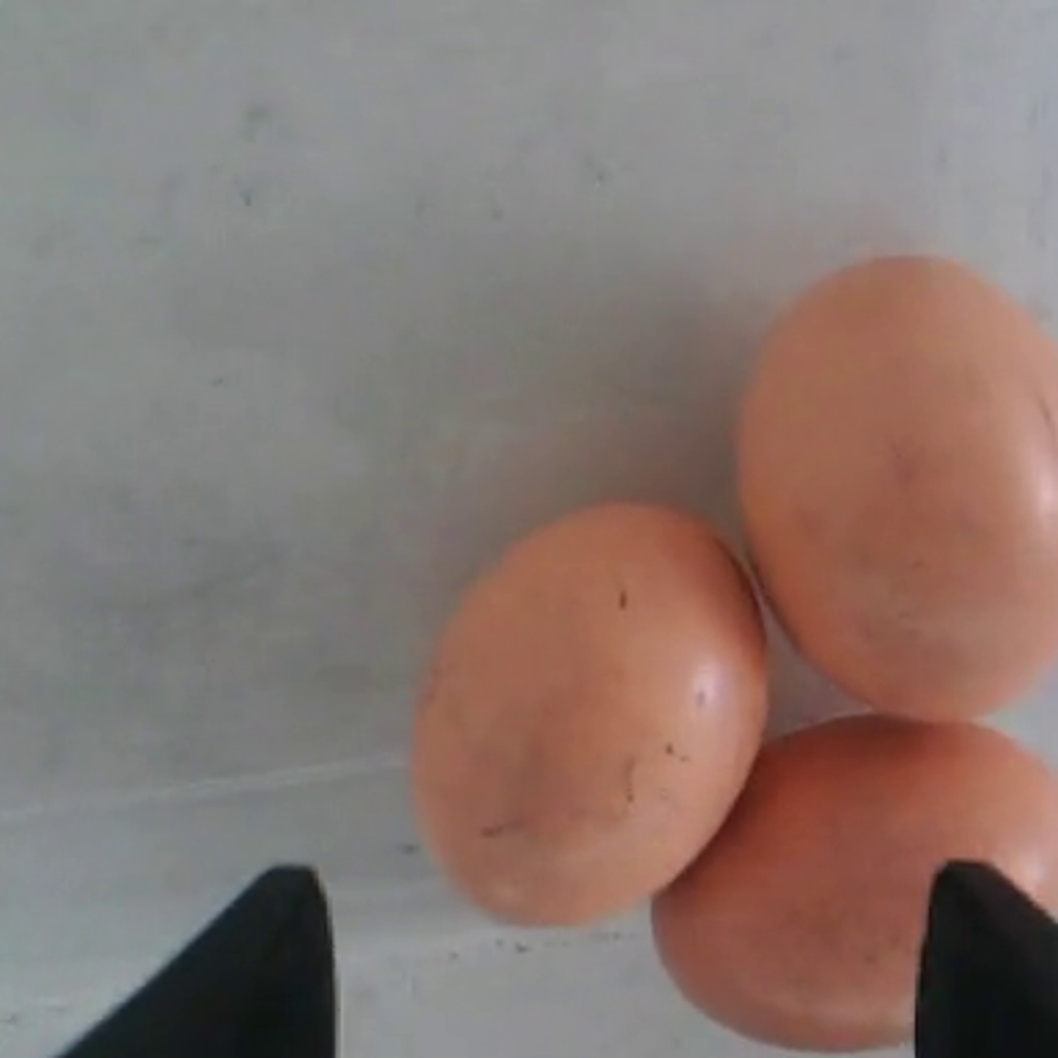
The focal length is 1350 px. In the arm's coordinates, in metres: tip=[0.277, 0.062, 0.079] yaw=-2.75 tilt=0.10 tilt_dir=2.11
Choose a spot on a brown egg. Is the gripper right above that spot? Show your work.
Brown egg: at (790, 932)
Spot straight below the gripper: (624, 760)
Offset right in the picture ≈ 0.021 m
Offset up in the picture ≈ -0.026 m
Picture right, in the arm's axes = (cos(yaw), sin(yaw)) = (cos(-2.75), sin(-2.75)) = (-0.924, -0.382)
Picture up, in the arm's axes = (-sin(yaw), cos(yaw)) = (0.382, -0.924)
Move = offset right * picture right + offset up * picture up = 0.021 * (-0.924, -0.382) + (-0.026) * (0.382, -0.924) = (-0.029, 0.016) m
Goal = tip + move = (0.277, 0.062) + (-0.029, 0.016) = (0.248, 0.078) m
Length of the move = sqrt((-0.029)^2 + 0.016^2) = 0.033 m
Lined up (within 0.02 m)? 0.033 >= 0.02, so no
